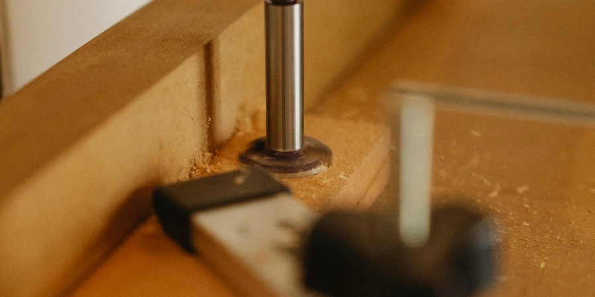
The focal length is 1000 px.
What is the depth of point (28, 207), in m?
0.291
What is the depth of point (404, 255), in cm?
25.6
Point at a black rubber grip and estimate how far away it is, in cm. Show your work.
Location: (208, 197)
Opposite edges: (158, 216), (273, 177)
Apparent size = √((273 − 158)² + (216 − 177)²) = 121 px
Real size ≈ 4.0 cm
Distance from the camera = focal length × real size / apparent size = 1000 × 4.0 / 121 = 33.1 cm
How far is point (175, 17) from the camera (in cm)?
40.3
